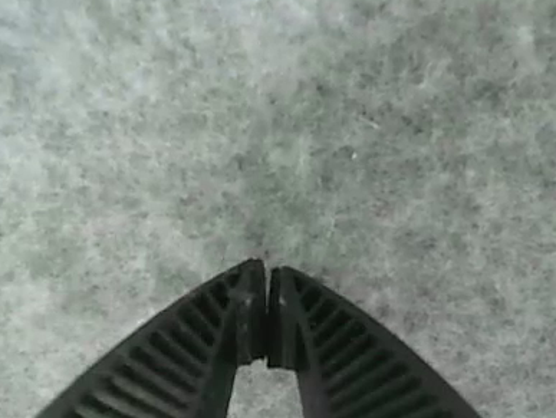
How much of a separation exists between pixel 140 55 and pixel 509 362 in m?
0.095

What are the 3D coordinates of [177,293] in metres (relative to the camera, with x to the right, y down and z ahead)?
(-0.020, 0.017, 0.131)

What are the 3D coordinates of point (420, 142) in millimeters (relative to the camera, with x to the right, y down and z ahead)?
(27, -12, 120)

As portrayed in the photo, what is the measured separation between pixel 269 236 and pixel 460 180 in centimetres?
3.8

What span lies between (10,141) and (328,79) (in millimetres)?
59

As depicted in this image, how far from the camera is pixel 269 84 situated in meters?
0.117

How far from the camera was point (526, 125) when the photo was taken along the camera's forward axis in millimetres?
118

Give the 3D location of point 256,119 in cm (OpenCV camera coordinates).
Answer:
(-0.4, -1.7, 12.0)

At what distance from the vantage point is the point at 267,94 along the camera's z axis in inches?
4.64

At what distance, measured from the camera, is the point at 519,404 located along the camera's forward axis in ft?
0.447

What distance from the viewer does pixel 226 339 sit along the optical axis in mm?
107

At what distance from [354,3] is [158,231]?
0.056 meters

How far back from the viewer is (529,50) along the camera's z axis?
0.374ft

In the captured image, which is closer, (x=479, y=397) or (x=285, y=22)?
(x=285, y=22)

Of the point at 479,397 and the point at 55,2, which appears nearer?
the point at 55,2

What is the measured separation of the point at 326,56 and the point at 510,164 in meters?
0.041

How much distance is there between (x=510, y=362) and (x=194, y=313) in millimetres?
68

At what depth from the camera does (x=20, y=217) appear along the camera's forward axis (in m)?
0.127

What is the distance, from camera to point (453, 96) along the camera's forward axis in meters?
0.117

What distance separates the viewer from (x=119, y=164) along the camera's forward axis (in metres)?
0.123
